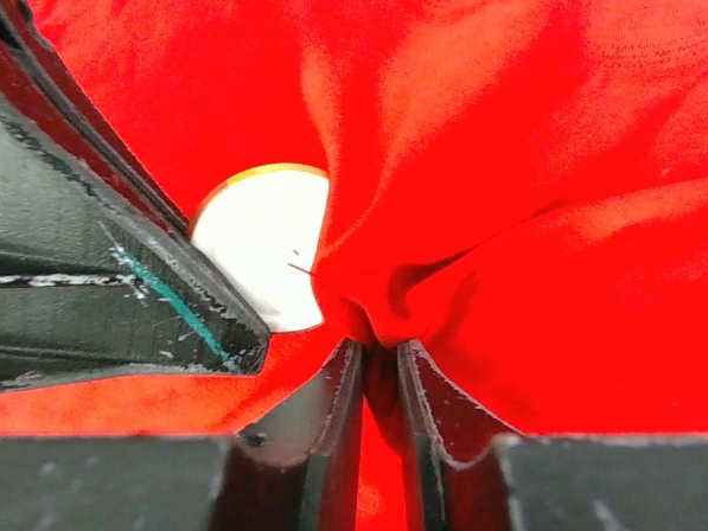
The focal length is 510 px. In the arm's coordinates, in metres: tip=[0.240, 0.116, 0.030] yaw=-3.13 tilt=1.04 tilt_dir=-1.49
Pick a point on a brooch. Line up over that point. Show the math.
Brooch: at (265, 243)
Spot straight below the gripper: (379, 343)
Offset right in the image ~ -0.021 m
Offset up in the image ~ 0.020 m
Image right, in the arm's axes = (cos(yaw), sin(yaw)) = (cos(-3.13), sin(-3.13)) = (-1.000, -0.012)
Image up, in the arm's axes = (-sin(yaw), cos(yaw)) = (0.012, -1.000)
Move = offset right * image right + offset up * image up = -0.021 * (-1.000, -0.012) + 0.020 * (0.012, -1.000) = (0.021, -0.020) m
Goal = tip + move = (0.240, 0.116) + (0.021, -0.020) = (0.261, 0.096) m
Length of the move = sqrt(0.021**2 + (-0.020)**2) = 0.029 m
Lined up before moving (within 0.02 m)? 0.029 >= 0.02, so no
